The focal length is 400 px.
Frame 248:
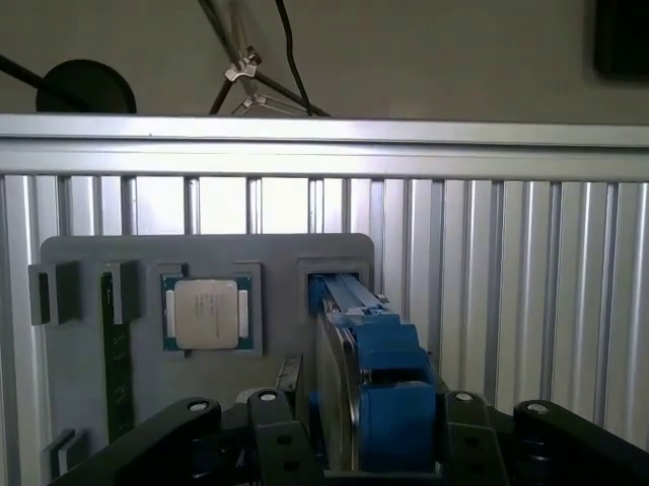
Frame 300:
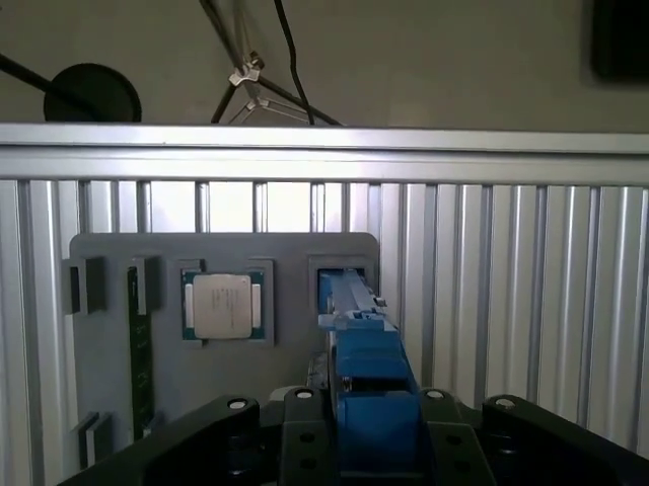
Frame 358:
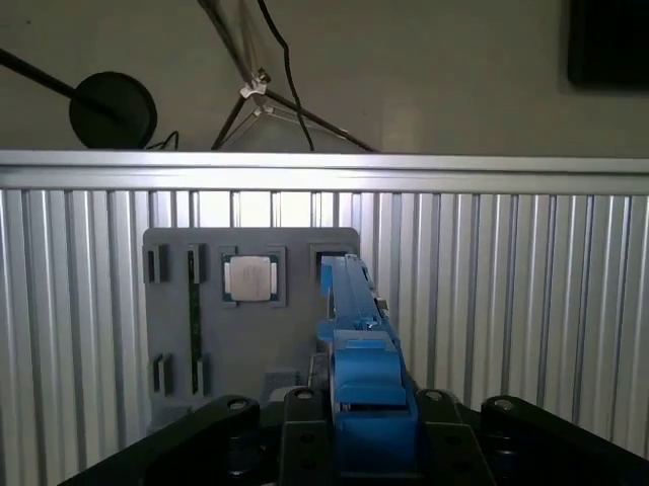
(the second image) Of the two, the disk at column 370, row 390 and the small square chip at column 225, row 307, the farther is the small square chip.
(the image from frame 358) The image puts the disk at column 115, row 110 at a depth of one thousand one hundred forty-seven millimetres.
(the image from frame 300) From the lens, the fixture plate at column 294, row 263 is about two hundred seventy-five millimetres away.
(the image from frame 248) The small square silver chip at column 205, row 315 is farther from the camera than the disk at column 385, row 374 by one hundred twenty-five millimetres.
